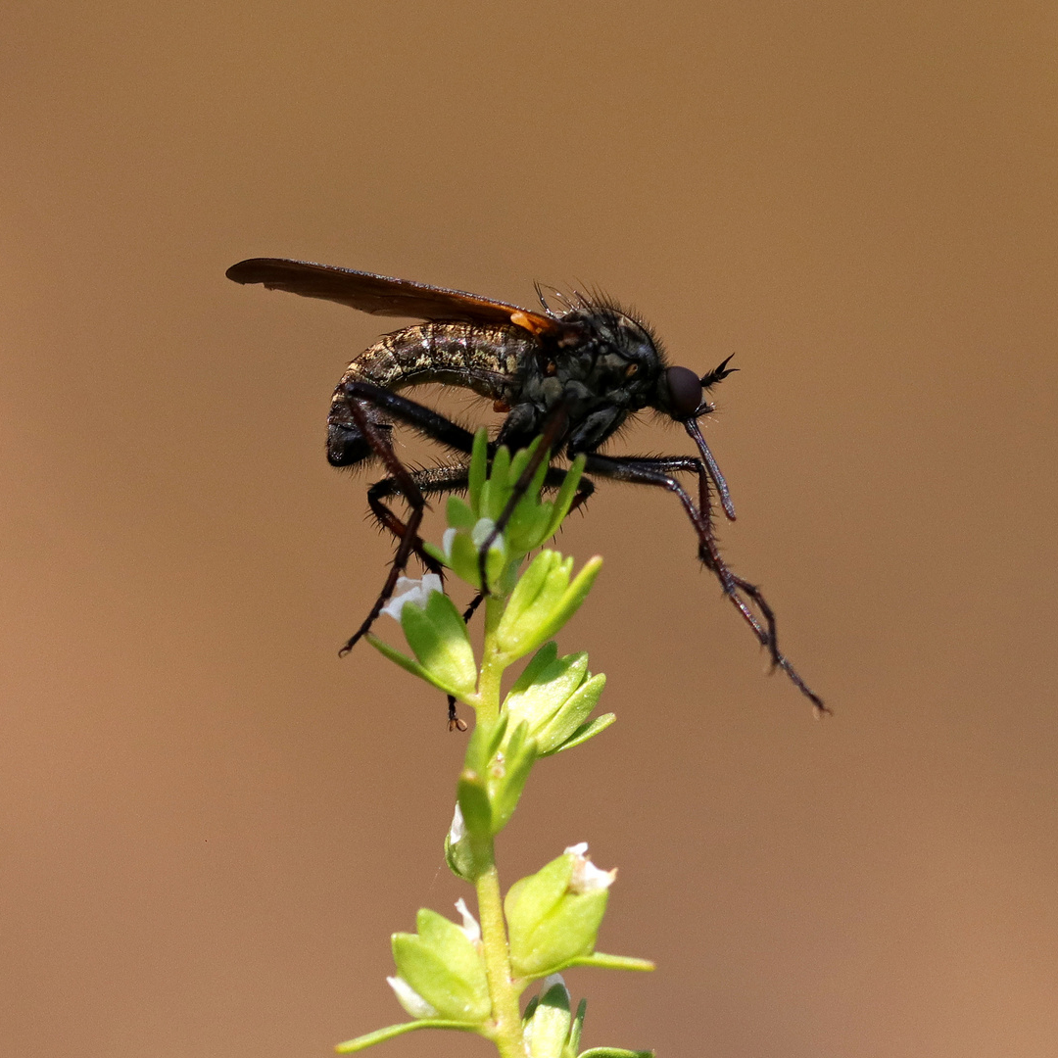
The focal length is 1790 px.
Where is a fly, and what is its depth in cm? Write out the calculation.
Location: (533, 396)
Edge pixels: (231, 275), (826, 710)
Size in the image = sqrt((826 - 231)^2 + (710 - 275)^2) = 737 px
Physical size ≈ 2.0 cm
Depth = focal length * physical size / size in the image = 1790 * 2.0 / 737 = 4.9 cm
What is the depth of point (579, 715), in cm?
3.4
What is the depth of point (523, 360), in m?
0.05
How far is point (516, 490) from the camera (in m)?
0.04
